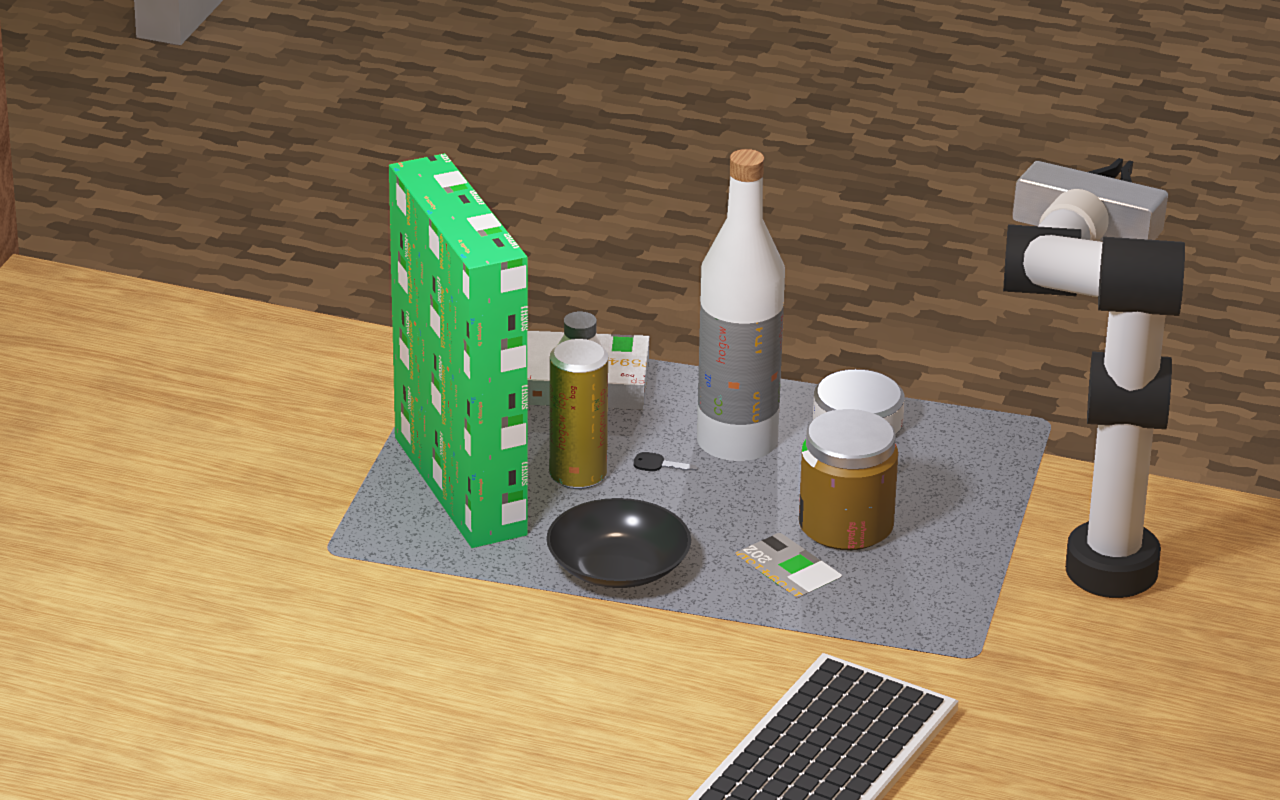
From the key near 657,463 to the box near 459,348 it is 0.29 m.
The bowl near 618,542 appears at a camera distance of 3.56 m.
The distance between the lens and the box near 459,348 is 3.47 m.
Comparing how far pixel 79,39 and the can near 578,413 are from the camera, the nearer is the can near 578,413.
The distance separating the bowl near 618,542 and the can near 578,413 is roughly 0.12 m.
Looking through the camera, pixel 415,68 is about 6.30 m away.
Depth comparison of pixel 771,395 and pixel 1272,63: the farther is pixel 1272,63.
